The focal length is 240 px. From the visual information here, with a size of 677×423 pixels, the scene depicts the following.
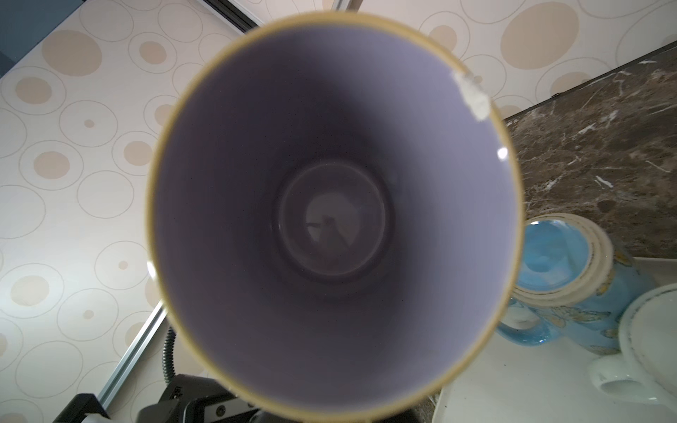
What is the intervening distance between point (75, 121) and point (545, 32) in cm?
96.6

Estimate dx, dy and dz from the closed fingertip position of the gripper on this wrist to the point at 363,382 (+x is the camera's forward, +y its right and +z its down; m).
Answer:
(-0.038, 0.007, -0.011)

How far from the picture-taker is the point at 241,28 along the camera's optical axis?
651 millimetres

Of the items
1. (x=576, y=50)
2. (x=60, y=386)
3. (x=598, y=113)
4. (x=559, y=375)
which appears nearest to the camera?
(x=559, y=375)

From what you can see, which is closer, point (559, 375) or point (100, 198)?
point (559, 375)

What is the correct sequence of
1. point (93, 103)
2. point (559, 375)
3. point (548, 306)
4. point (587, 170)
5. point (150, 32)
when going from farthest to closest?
point (150, 32), point (93, 103), point (587, 170), point (559, 375), point (548, 306)

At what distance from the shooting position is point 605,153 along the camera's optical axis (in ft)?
1.023

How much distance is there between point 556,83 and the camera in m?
0.442

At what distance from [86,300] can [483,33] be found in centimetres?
96.4

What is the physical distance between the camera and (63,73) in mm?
543

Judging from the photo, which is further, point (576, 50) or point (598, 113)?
point (576, 50)

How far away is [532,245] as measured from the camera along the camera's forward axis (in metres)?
0.216

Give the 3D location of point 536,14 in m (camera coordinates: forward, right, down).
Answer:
(0.382, 0.322, -0.296)

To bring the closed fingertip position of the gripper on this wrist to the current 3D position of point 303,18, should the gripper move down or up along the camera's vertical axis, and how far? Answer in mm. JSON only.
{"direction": "up", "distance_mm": 91}

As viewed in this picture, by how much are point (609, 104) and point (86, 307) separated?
3.345ft

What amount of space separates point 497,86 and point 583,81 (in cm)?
13.2

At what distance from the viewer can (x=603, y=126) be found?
33.3cm

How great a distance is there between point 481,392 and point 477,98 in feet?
1.196

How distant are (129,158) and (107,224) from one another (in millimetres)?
152

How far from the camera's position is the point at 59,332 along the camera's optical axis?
1.637 feet

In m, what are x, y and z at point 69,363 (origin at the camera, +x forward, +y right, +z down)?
(0.499, -0.570, 0.306)

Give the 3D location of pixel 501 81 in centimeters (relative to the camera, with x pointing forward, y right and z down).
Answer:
(49.0, 33.9, -24.9)

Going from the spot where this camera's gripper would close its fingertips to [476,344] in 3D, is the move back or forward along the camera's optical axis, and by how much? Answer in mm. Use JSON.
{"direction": "back", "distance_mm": 44}

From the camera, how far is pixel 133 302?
0.543m

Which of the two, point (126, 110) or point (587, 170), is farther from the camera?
point (126, 110)

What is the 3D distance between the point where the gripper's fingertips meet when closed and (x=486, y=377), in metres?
0.312

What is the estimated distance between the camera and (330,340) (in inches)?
3.04
